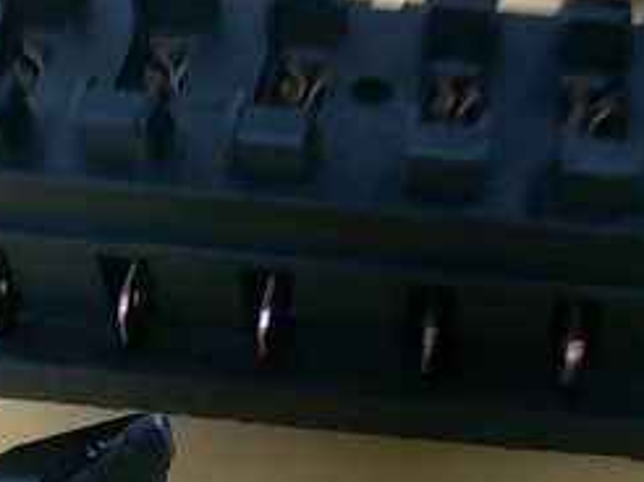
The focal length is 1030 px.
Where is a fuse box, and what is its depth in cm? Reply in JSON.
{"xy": [373, 223], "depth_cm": 10.0}
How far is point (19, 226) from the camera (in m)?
0.105
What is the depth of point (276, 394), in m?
0.111
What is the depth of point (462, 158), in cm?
9.6
